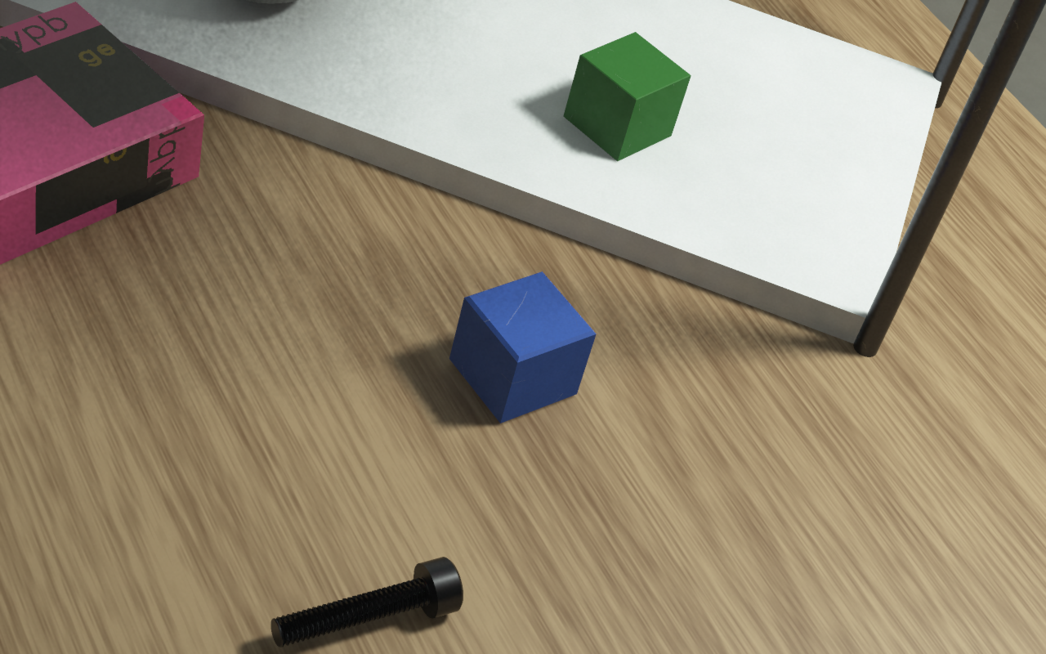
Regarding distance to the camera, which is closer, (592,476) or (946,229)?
(592,476)

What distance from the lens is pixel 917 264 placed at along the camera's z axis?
568 mm

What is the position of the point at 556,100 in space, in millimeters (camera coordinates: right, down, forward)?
(12, -80, 640)

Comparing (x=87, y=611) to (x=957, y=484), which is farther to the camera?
(x=957, y=484)

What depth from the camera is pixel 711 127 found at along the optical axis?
0.647 meters

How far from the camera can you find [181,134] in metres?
0.572

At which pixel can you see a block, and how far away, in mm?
[626,96], 606 mm

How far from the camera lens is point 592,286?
23.39 inches

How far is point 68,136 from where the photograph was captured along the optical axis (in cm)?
55.3

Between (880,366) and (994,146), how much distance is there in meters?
0.145

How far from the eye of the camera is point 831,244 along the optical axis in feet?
2.016

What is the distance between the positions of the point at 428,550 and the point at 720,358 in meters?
0.130

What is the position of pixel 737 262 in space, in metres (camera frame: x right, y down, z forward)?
(0.071, -0.022, 0.598)

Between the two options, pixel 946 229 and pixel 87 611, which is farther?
pixel 946 229

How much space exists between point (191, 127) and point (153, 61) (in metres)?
0.055

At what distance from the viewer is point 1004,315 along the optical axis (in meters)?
0.625

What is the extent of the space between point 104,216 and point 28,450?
97 millimetres

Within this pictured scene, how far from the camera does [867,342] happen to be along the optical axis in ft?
1.942
